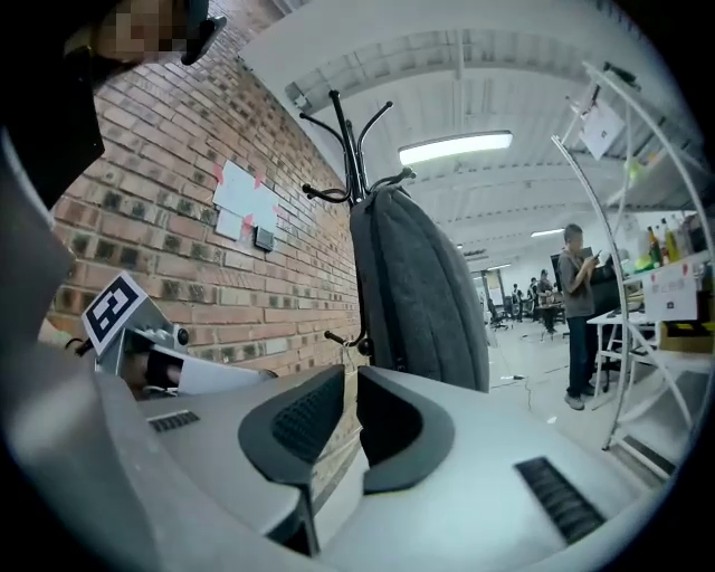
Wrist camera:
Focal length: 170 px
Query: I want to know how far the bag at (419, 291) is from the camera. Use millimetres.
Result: approx. 161 millimetres
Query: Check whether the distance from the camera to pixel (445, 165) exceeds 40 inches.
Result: yep
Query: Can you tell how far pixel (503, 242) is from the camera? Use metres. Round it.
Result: approx. 3.20 metres
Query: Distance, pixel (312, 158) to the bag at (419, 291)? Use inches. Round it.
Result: approx. 54 inches
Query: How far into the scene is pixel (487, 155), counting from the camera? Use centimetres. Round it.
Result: approx. 150 centimetres
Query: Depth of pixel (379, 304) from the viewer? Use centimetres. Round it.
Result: approx. 17 centimetres
